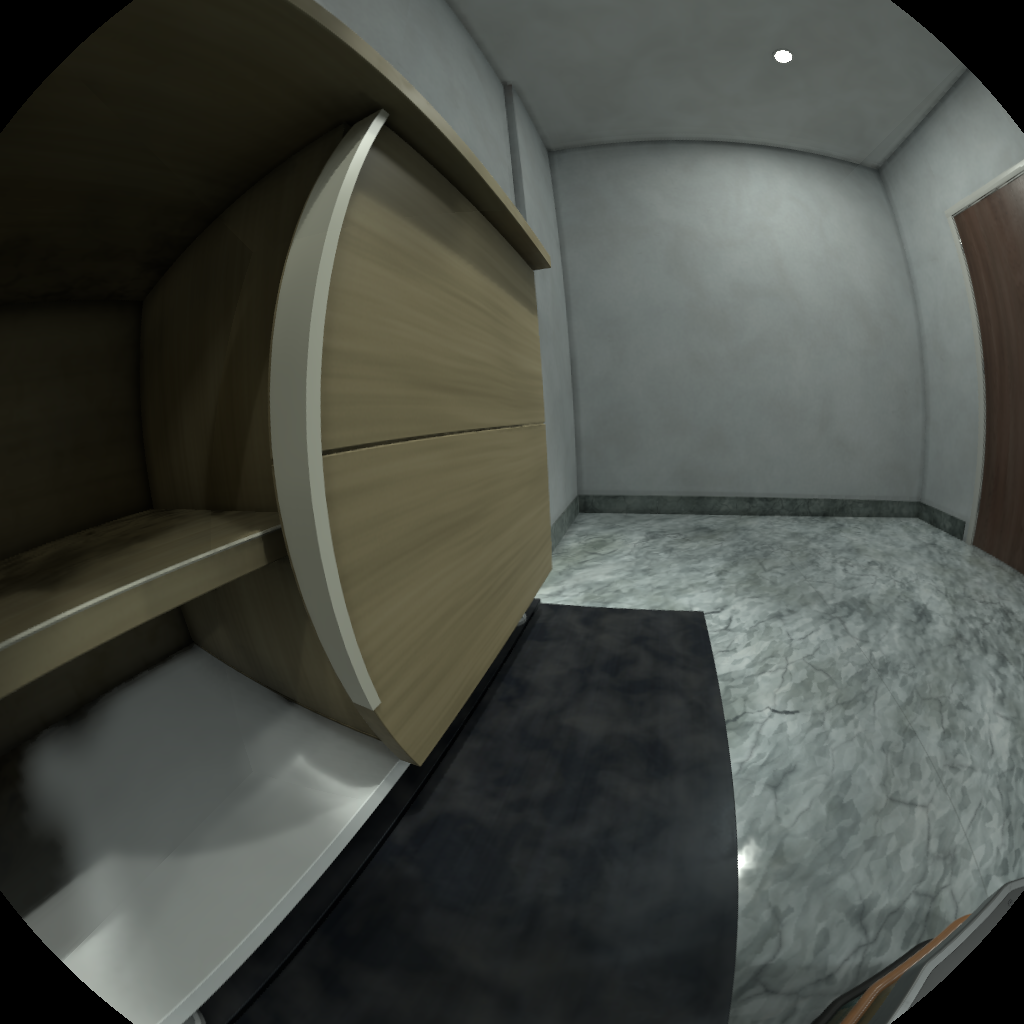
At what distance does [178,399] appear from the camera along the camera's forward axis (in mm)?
224

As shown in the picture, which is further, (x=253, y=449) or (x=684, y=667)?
(x=684, y=667)

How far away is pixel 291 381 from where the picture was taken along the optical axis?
118 mm

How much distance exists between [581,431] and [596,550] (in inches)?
36.37

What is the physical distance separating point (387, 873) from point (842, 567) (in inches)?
74.12

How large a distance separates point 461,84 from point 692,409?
2.134m

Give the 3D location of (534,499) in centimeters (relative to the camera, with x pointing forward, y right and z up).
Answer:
(42.4, 2.5, 1.4)

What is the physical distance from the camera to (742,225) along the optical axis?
1672 mm

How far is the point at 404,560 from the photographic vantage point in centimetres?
19.6

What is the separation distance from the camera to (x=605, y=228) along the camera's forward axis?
198.5 cm

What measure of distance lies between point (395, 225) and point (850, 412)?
2795mm

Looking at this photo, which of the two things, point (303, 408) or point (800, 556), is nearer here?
point (303, 408)

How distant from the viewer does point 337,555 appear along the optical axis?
14.9 centimetres

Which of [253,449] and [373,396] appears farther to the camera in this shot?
[253,449]

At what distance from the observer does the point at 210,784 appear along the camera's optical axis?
15.4 centimetres

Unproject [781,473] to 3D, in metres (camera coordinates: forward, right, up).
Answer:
(2.019, 1.715, 0.245)

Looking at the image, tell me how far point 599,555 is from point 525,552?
1.402 m

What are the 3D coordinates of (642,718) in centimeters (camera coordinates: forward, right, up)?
(30.8, 12.2, -19.3)

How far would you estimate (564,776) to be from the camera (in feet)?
0.834

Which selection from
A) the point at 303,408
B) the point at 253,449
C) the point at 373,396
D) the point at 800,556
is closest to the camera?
the point at 303,408

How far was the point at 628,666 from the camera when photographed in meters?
0.391

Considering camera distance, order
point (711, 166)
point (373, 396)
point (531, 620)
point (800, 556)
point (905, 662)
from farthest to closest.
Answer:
point (711, 166)
point (800, 556)
point (905, 662)
point (531, 620)
point (373, 396)

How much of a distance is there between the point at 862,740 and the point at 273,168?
119.0 cm
